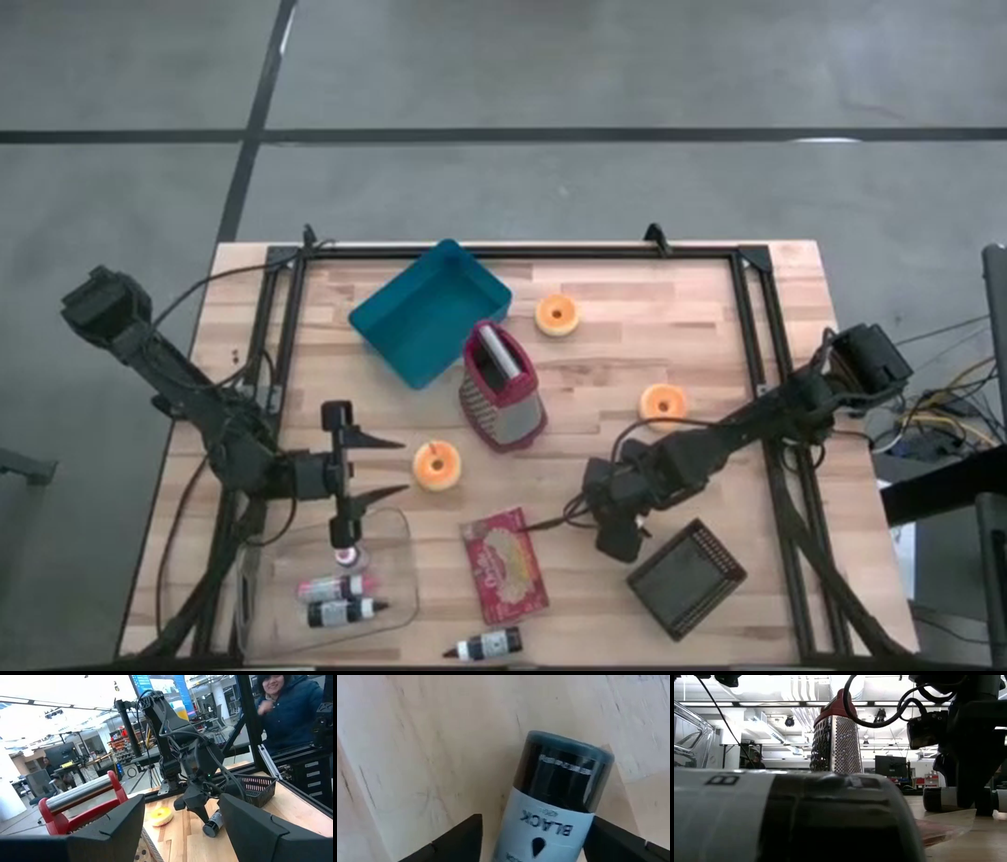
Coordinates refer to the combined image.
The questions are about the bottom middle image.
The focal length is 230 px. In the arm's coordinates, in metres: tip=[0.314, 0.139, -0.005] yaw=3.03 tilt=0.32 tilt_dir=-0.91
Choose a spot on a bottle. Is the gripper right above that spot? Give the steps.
Bottle: at (545, 827)
Going straight down, the gripper lands at: (537, 825)
Gap right in the picture ≈ 0.007 m
Gap up in the picture ≈ 0.009 m
Picture right, in the arm's axes = (cos(yaw), sin(yaw)) = (cos(3.03), sin(3.03)) = (-0.994, 0.111)
Picture up, in the arm's axes = (-sin(yaw), cos(yaw)) = (-0.111, -0.994)
Move = gap right · picture right + gap up · picture up = 0.007 · (-0.994, 0.111) + 0.009 · (-0.111, -0.994) = (-0.008, -0.008) m
Target = tip + move = (0.314, 0.139) + (-0.008, -0.008) = (0.306, 0.131) m
Length of the move = √((-0.008)² + (-0.008)²) = 0.011 m
Lined up (within 0.02 m)? 0.011 < 0.02, so yes
